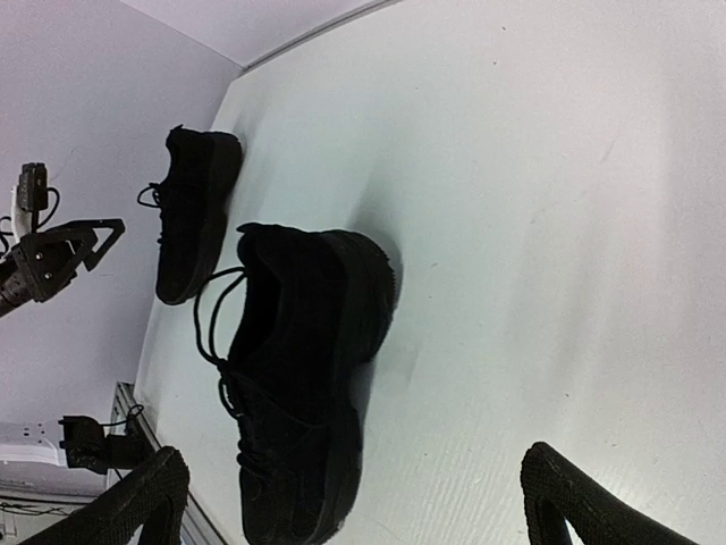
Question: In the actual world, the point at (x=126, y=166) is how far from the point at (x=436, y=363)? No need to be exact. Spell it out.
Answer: Seventy centimetres

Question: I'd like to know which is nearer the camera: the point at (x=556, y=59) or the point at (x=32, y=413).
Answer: The point at (x=556, y=59)

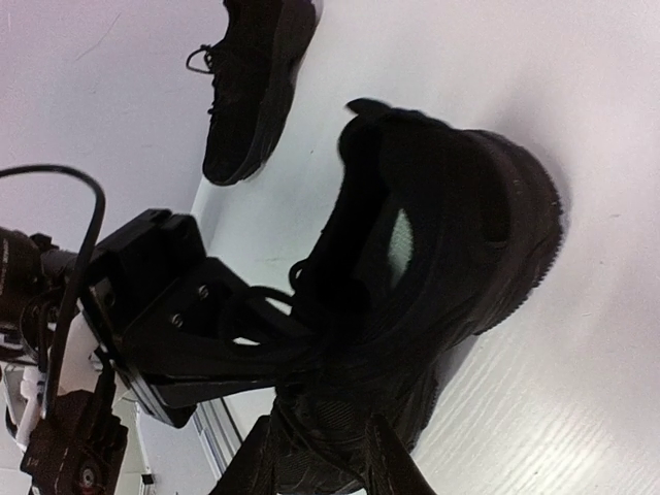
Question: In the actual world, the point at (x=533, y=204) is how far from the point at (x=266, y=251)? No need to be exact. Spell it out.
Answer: Thirty centimetres

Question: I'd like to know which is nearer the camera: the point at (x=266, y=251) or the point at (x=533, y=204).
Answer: The point at (x=533, y=204)

